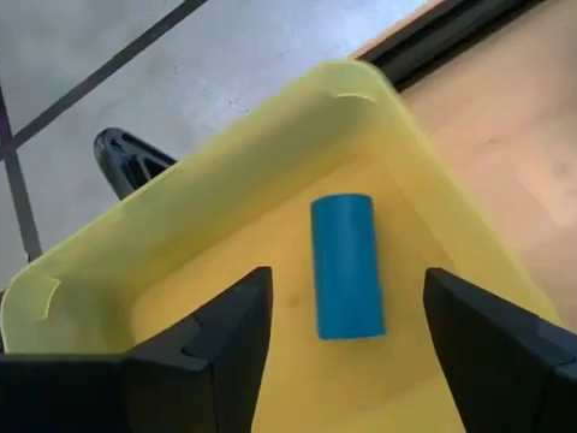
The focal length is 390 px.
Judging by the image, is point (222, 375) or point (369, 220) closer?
point (222, 375)

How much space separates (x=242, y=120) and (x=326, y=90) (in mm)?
35

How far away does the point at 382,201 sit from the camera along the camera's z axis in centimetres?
19.3

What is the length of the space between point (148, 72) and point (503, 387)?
5.255 feet

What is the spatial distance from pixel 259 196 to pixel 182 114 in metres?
1.257

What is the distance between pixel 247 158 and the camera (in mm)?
166

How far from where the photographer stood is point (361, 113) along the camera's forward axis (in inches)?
6.20

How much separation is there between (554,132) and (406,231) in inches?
3.20

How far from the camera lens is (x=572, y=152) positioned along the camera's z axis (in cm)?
17.0

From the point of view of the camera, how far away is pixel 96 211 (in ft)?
4.479

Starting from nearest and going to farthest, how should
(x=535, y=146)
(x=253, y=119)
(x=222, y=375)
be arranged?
(x=222, y=375), (x=253, y=119), (x=535, y=146)

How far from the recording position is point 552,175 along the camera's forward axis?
17.0 cm

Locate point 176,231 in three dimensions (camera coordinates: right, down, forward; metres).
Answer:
(-0.055, 0.007, 0.193)

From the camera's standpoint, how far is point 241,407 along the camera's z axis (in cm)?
7.7

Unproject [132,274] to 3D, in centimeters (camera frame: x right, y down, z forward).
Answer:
(-8.4, 3.1, 21.2)

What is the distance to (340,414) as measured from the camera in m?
0.176

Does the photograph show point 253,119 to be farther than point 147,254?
No
